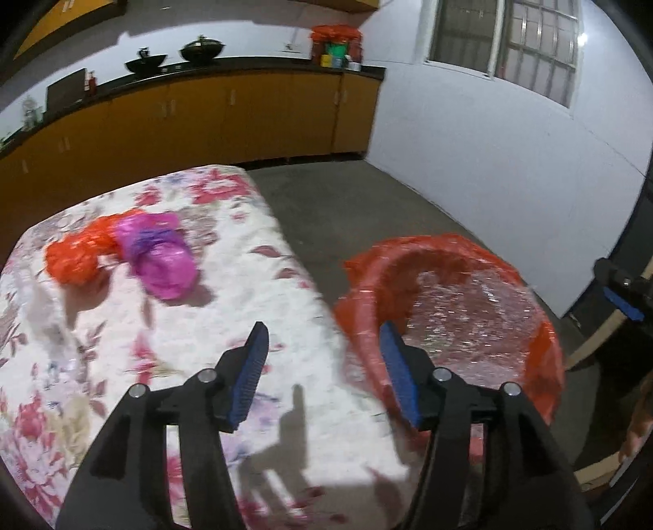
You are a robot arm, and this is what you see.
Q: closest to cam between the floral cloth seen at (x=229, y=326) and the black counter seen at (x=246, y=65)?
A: the floral cloth
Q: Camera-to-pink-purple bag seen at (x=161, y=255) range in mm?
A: around 181 millimeters
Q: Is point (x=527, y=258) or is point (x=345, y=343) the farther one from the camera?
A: point (x=527, y=258)
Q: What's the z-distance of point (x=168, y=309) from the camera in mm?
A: around 195 millimeters
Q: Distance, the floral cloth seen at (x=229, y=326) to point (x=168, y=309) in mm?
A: around 64 millimeters
